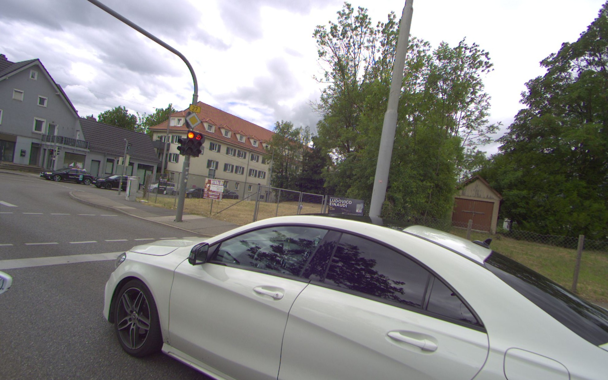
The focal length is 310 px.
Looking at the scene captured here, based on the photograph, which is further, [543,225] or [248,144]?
[248,144]

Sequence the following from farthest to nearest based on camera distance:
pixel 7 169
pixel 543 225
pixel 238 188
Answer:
pixel 238 188, pixel 7 169, pixel 543 225

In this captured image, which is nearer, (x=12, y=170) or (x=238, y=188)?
(x=12, y=170)

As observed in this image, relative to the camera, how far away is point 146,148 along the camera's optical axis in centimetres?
4425

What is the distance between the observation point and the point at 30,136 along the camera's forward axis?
3508 centimetres

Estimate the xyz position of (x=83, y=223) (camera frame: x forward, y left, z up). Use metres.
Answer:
(8.91, 6.32, -0.69)

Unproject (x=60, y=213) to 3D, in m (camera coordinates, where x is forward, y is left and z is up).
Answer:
(9.97, 7.82, -0.47)

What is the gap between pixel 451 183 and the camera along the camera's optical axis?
44.5 ft

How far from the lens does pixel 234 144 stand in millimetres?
55585

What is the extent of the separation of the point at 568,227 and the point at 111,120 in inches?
2234

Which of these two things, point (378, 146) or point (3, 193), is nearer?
point (378, 146)

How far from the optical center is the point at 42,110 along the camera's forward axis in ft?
117

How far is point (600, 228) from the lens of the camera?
18699 millimetres

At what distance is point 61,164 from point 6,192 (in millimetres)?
24626

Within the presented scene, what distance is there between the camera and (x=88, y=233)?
7.57m

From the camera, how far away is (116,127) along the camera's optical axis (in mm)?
41921

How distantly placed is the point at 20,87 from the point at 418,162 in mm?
42646

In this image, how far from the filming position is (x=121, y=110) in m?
49.7

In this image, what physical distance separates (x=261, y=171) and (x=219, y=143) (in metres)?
12.7

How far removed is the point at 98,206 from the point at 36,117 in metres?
32.5

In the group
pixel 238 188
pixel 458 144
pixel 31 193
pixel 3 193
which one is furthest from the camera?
pixel 238 188

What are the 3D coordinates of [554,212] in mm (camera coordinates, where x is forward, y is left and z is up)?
(19412, -15483, -842)

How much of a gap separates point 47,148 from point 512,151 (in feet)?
151
